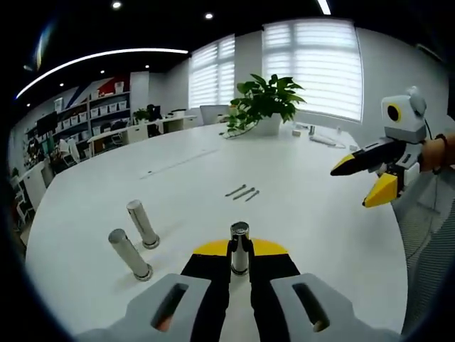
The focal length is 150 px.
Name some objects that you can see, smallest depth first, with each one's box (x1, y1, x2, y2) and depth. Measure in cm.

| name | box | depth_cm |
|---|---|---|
| green potted plant | [228, 74, 306, 135] | 72.2 |
| green potted plant | [133, 108, 150, 123] | 265.5 |
| white window blind | [189, 36, 235, 108] | 326.3 |
| white storage bin | [118, 100, 127, 110] | 351.0 |

